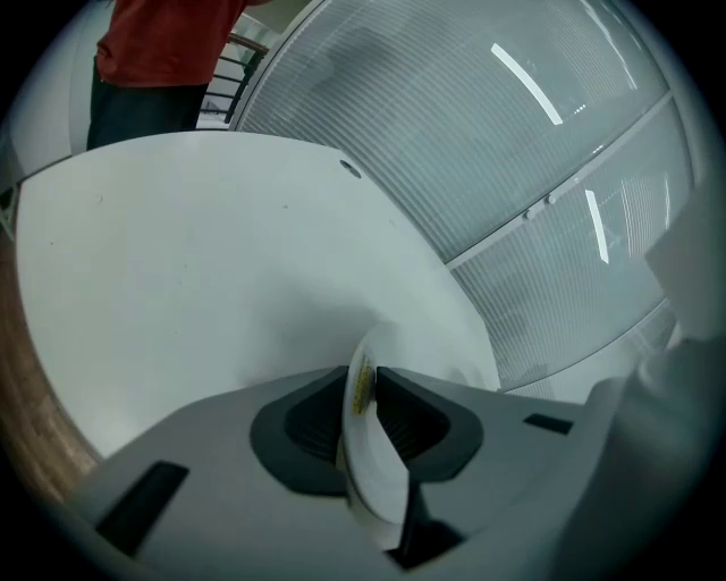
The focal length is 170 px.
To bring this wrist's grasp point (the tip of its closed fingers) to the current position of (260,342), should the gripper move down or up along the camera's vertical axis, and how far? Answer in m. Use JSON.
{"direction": "up", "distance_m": 0.021}

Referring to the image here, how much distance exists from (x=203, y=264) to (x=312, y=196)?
0.169m

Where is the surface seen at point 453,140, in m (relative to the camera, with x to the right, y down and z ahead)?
(0.269, -0.443, 0.379)

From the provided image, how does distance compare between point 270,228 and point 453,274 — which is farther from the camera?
point 453,274

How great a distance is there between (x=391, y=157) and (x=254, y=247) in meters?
0.545

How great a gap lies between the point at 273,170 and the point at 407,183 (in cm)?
44.6

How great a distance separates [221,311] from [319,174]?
10.90 inches

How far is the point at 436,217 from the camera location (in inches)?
20.71

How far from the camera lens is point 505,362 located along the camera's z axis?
75.2cm

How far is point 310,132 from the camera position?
468 millimetres

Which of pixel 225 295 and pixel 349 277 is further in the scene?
pixel 349 277

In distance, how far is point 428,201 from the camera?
0.507 metres

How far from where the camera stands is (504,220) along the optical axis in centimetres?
45.2

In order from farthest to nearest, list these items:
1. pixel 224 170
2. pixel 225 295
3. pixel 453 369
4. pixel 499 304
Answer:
pixel 499 304, pixel 453 369, pixel 224 170, pixel 225 295

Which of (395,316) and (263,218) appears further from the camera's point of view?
(395,316)

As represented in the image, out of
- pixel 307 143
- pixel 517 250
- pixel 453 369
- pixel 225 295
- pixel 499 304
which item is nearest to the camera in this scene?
pixel 225 295

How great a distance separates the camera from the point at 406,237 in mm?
374

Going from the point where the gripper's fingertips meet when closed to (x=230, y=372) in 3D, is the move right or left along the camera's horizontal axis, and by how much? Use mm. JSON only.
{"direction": "left", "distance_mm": 77}

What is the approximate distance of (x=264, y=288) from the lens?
0.110m

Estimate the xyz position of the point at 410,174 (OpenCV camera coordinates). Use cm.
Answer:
(15.0, -36.5, 47.6)

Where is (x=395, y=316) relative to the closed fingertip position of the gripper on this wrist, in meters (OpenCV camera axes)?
(0.030, -0.021, 0.089)

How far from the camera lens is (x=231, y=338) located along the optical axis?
80mm

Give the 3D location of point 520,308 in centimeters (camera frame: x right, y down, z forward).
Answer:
(66.9, 8.3, 57.6)

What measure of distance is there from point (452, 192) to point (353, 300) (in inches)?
20.75

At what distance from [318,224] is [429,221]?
0.475m

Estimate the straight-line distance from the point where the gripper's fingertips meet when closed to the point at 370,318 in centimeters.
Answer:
6.3

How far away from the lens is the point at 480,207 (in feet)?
1.508
